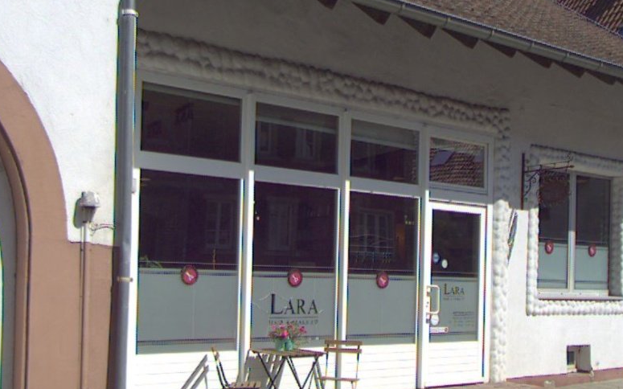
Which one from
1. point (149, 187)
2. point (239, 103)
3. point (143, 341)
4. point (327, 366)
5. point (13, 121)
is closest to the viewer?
point (13, 121)

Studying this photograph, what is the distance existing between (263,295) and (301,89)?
2066 mm

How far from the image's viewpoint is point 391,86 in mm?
9094

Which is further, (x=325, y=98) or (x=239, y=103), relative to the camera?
(x=325, y=98)

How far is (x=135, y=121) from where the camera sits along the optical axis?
23.6 feet

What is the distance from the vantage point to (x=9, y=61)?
5.47 m

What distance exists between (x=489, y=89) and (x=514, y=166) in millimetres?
1009

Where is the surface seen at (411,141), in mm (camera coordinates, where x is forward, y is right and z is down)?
(9316, 1135, -573)

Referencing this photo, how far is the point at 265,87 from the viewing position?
7976 millimetres

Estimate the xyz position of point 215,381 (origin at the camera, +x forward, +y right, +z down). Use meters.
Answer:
(7.44, -0.93, 1.72)

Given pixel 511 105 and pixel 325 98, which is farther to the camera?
pixel 511 105

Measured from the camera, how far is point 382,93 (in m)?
8.93

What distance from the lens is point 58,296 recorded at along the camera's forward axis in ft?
18.1

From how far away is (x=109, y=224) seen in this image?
5.82 meters

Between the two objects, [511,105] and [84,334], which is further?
[511,105]

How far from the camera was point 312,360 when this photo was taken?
8.17 metres

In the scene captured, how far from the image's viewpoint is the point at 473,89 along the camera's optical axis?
10.0m

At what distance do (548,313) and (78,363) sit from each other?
7.16 metres

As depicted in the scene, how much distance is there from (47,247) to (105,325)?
708mm

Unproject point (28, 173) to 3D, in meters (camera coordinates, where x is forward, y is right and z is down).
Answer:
(5.47, -1.98, -0.14)

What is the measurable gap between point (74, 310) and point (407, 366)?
4567 mm

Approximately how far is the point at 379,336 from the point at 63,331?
13.5 ft

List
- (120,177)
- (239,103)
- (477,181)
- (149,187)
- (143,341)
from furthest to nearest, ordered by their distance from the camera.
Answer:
(149,187), (477,181), (239,103), (143,341), (120,177)
